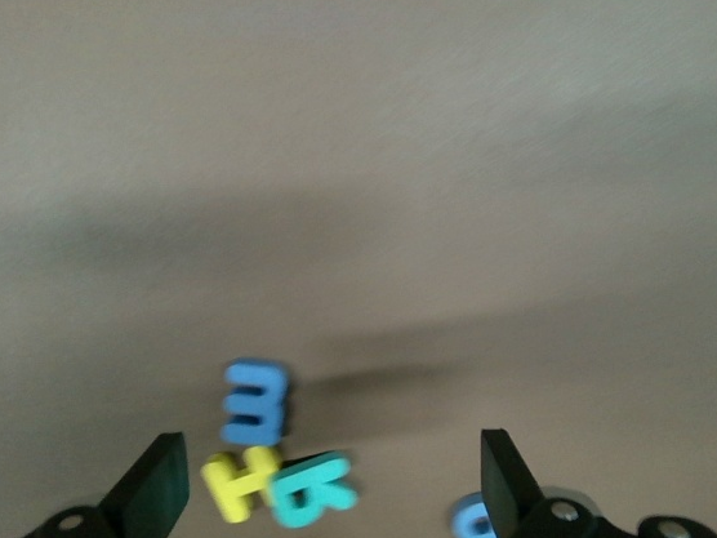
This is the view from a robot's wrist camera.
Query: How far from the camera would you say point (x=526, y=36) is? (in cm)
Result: It's about 19.3 centimeters away.
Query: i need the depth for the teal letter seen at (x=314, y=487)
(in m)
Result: 0.223 meters or so.
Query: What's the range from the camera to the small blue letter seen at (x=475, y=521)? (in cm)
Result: Roughly 23.4 centimeters.
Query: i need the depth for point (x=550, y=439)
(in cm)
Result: 22.8 centimeters or so.
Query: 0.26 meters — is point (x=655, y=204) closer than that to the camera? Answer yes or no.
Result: Yes.
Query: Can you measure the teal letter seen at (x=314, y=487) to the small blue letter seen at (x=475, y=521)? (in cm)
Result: It's about 7.8 centimeters.
